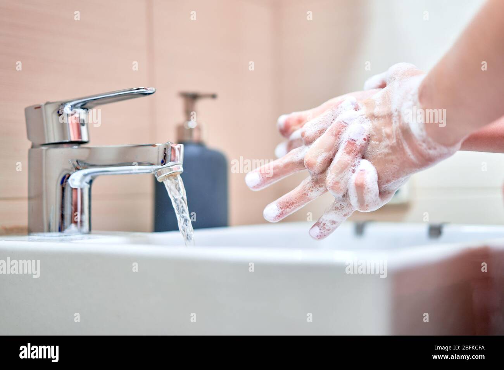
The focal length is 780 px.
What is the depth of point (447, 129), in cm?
58.7
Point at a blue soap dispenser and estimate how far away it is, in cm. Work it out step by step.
Position in the image: (195, 177)
Edge pixels: (194, 228), (199, 93)
Span in the image = sqrt((199 - 194)**2 + (228 - 93)**2) = 135 px
Physical span ~ 15.7 cm
Distance = focal length * physical span / span in the image = 780 * 15.7 / 135 = 90.7 cm
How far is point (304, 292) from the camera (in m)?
0.574
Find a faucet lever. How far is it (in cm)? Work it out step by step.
Position in the image: (70, 116)
Edge pixels: (26, 132), (154, 88)
Span in the image = sqrt((154 - 26)**2 + (132 - 88)**2) = 135 px
Physical span ~ 12.9 cm
Distance = focal length * physical span / span in the image = 780 * 12.9 / 135 = 74.5 cm
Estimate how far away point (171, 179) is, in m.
0.737
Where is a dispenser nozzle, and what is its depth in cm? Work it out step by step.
Position in the image: (192, 101)
Edge pixels: (184, 108), (213, 92)
Span in the image = sqrt((213 - 184)**2 + (108 - 92)**2) = 33 px
Physical span ~ 4.1 cm
Distance = focal length * physical span / span in the image = 780 * 4.1 / 33 = 96.9 cm
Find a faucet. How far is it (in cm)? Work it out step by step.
Position in the image: (80, 161)
Edge pixels: (29, 196), (154, 91)
Span in the image = sqrt((154 - 29)**2 + (196 - 91)**2) = 163 px
Physical span ~ 15.8 cm
Distance = focal length * physical span / span in the image = 780 * 15.8 / 163 = 75.6 cm
